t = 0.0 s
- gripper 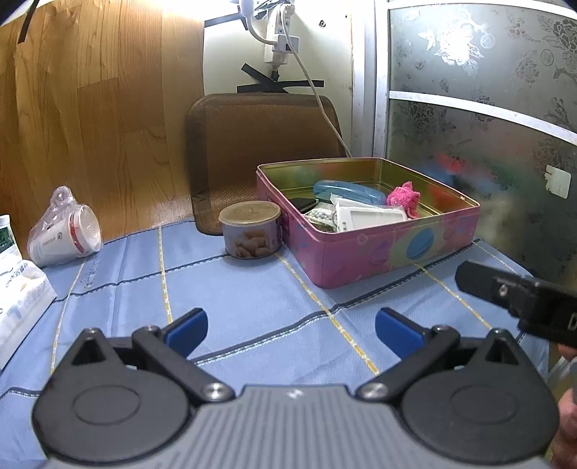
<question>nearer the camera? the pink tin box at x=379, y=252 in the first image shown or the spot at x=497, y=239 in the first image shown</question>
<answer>The pink tin box at x=379, y=252 in the first image shown</answer>
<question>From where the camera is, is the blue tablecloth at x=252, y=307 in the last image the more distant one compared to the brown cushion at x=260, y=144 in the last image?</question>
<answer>No</answer>
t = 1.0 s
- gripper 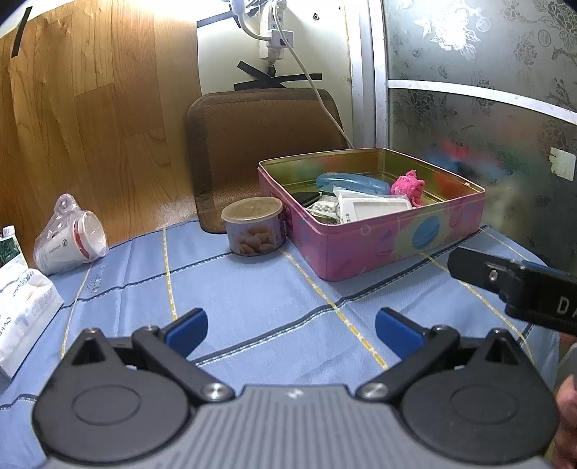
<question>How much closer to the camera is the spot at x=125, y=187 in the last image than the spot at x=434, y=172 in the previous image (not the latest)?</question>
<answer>118 mm</answer>
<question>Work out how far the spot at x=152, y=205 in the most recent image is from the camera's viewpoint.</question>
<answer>Around 474 mm</answer>
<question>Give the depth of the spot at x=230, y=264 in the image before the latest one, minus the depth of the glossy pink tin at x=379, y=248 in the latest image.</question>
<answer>50 mm</answer>
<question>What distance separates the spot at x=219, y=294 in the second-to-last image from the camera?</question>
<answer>Around 278 mm</answer>
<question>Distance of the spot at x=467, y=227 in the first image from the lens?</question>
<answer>Around 336 mm</answer>
